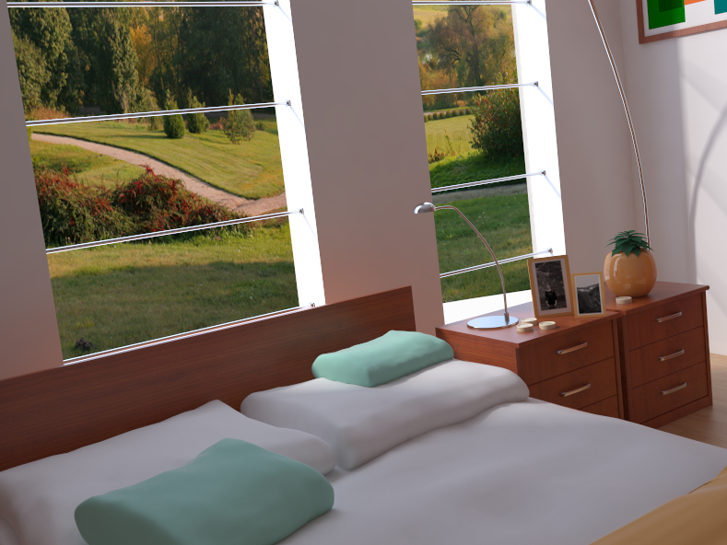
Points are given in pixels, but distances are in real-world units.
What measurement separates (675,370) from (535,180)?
1080 mm

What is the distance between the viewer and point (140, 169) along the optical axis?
4533 millimetres

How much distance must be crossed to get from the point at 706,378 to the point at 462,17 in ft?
10.00

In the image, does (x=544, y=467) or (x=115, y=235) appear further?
(x=115, y=235)

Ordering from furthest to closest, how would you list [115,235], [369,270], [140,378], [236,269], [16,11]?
[236,269], [115,235], [16,11], [369,270], [140,378]

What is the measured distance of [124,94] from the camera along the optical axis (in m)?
4.45

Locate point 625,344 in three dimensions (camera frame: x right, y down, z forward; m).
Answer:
(0.83, 0.23, 2.64)

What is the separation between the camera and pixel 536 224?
3579 millimetres

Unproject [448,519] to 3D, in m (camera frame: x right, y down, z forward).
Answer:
(0.16, 0.47, 1.57)

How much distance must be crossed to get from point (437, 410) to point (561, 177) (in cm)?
168

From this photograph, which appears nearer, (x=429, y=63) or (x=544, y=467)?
(x=544, y=467)

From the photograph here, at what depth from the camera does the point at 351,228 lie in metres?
2.86

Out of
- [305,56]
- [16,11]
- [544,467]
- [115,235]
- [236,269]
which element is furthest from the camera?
[236,269]

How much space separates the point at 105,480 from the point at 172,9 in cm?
343

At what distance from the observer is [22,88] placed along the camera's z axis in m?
4.16

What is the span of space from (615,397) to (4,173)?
1.95m

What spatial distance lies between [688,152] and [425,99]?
205 cm

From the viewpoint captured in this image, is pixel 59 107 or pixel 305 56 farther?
pixel 59 107

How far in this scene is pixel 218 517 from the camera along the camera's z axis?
147cm

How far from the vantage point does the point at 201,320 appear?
4777 mm

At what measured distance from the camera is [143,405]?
2222 mm

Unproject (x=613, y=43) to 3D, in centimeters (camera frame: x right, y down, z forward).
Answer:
(109, -100, 356)

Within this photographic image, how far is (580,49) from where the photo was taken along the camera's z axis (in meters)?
3.45
